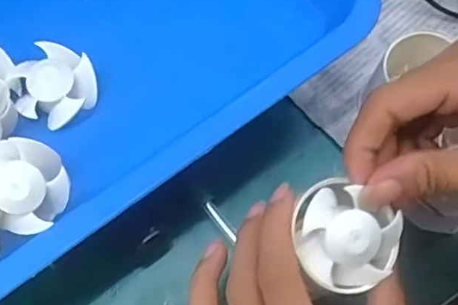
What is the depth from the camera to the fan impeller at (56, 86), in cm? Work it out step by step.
Edge pixels: (54, 42), (54, 131)
Actual size across the view ~ 4.7 cm
Apparent size = 131 - 42 = 89 px
Focal length ~ 550 px
Distance = focal length * actual size / apparent size = 550 * 4.7 / 89 = 29.0 cm
